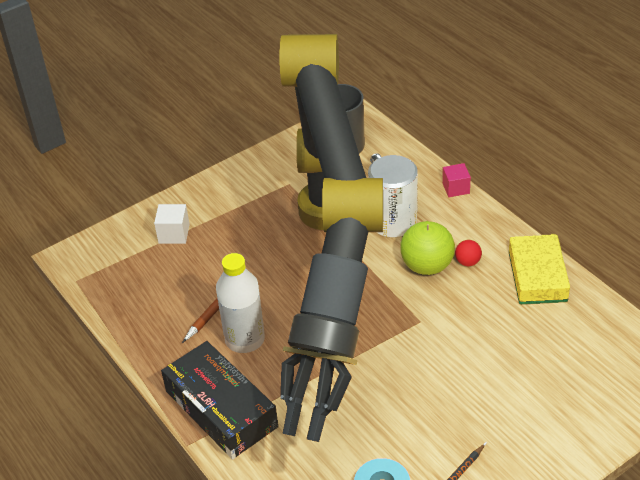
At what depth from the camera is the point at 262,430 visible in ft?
4.86

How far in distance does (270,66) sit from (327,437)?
2312 millimetres

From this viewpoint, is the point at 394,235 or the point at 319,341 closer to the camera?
the point at 319,341

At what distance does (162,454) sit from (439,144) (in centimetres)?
127.7

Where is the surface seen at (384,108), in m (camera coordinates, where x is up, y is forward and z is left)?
(0.401, 3.462, -0.196)

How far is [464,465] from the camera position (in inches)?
56.59

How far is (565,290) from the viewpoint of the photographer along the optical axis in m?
1.62

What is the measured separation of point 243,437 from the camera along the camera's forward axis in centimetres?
146.0

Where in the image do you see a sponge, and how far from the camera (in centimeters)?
(538, 269), 164.1 centimeters

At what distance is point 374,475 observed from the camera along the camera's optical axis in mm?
1429

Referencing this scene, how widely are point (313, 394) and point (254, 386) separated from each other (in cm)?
9.2

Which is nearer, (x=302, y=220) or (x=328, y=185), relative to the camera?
(x=328, y=185)

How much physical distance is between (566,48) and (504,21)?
24.4 cm

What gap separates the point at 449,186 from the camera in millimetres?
1791

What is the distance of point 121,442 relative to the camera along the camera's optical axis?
2627 millimetres

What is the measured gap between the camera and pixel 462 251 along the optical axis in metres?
1.67

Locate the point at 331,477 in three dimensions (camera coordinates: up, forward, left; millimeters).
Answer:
(-302, 1446, -15)

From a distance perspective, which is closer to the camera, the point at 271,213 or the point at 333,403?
the point at 333,403

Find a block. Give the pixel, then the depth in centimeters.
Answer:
(172, 223), 173.5 centimeters
